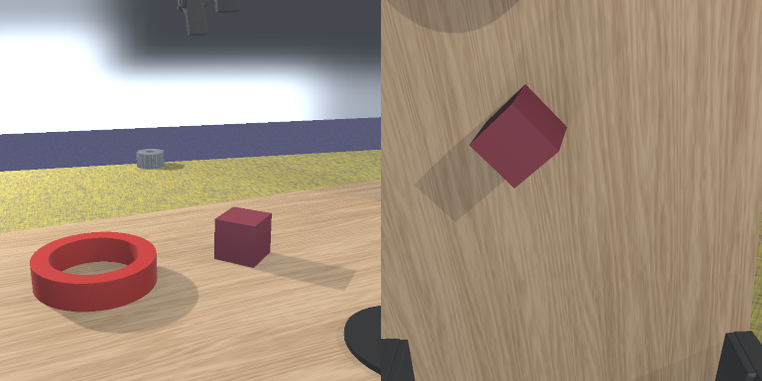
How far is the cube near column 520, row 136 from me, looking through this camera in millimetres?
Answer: roughly 290 mm
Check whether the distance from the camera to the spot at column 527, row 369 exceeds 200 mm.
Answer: yes
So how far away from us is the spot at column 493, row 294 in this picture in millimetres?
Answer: roughly 407 mm
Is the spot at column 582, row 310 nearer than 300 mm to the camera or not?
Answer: no
